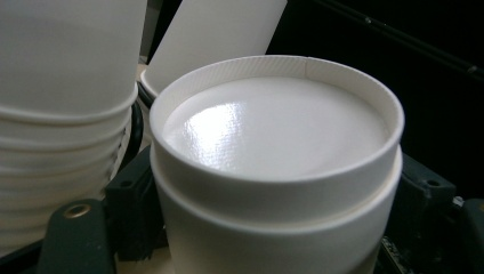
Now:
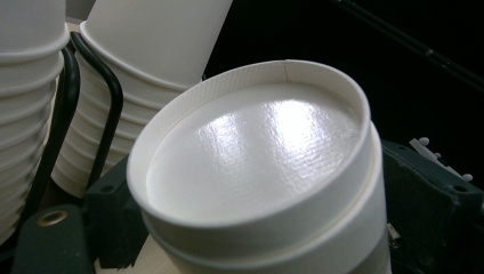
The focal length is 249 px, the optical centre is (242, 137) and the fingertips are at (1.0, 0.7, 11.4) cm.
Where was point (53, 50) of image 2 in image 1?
[126, 107]
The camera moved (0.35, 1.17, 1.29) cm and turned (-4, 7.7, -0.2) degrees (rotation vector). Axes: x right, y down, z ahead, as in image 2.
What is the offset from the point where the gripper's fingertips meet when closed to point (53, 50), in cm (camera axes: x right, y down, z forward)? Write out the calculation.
In image 1: (126, 107)
Lens distortion: small
Corrected for the turn = (126, 107) rotated by (4, -7.7, 0.2) degrees = (81, 86)
Shift in y = 86 - 50 = 36 px
Pixels from centre = 86 - 137 = -51 px
Depth = (focal length * move down - pixels from centre * move ahead) / shift = (249 * 1.17 - (-51) * 1.29) / 36 = (291.33 - (-65.79)) / 36 = 357.12 / 36 = 9.9 cm
Right of the camera = (x - centre x) * depth / focal length = (53 - 242) * 9.9 / 249 = -7.5 cm
Down from the camera = (y - centre y) * depth / focal length = (50 - 137) * 9.9 / 249 = -3.5 cm
Offset = (right, down, depth) - fingertips = (-7.5, -3.5, 9.9) - (1.0, 0.7, 11.4) = (-8.5, -4.2, -1.5) cm
Would the fingertips close on that exact spot? no
